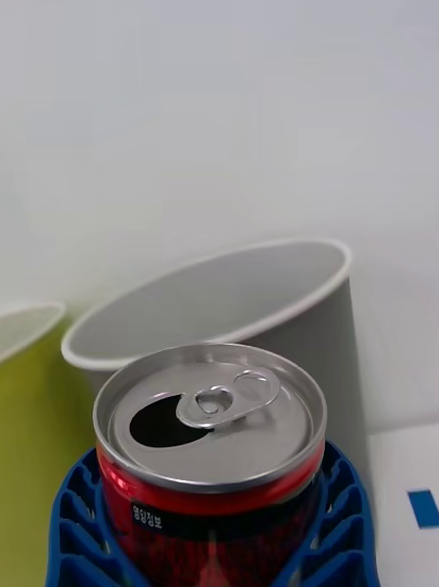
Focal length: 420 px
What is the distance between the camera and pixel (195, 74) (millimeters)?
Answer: 349 mm
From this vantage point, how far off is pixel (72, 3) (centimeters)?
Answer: 34.6 cm
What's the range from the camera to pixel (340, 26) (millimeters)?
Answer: 327 mm
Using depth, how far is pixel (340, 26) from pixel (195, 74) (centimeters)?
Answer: 11.9 cm
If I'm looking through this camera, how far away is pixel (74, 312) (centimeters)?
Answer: 43.1 cm
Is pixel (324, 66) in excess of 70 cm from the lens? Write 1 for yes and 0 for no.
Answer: 0
